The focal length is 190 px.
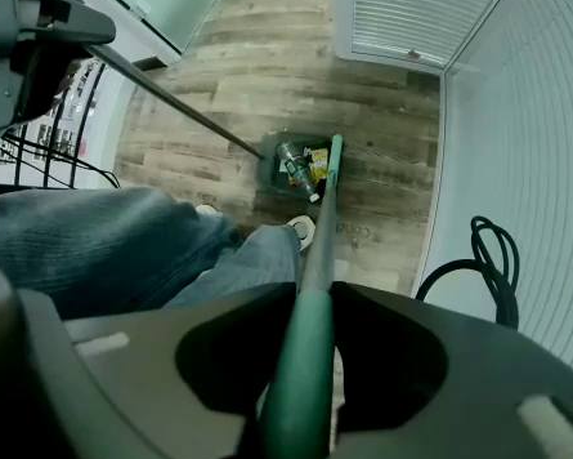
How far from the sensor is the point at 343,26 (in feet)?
1.442

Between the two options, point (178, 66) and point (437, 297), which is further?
point (178, 66)

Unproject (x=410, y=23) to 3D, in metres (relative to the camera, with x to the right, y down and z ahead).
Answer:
(0.387, -0.658, 0.337)

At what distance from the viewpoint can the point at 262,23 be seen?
0.676 meters

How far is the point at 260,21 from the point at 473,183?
4.002 feet

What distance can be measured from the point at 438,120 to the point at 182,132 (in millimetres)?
1184

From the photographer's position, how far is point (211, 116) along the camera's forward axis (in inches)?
31.84

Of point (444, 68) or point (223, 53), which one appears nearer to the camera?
point (444, 68)

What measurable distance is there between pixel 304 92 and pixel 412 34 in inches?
18.97

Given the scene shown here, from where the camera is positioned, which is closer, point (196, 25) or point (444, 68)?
point (444, 68)

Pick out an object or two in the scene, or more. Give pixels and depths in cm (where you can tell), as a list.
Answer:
- black cable [489,253]
- wooden floor [251,61]: 72.0 cm
- green broom [319,240]
- trash [298,173]
- dustpan [280,155]: 73.9 cm

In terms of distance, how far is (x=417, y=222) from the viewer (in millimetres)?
640

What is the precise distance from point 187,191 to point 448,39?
1.255m

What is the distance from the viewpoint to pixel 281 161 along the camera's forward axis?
74.7 cm

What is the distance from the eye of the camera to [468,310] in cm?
37.2

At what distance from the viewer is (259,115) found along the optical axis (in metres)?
0.746

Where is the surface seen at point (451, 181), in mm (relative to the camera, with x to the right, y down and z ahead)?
(570, -148, 521)

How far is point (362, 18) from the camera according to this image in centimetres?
38.6
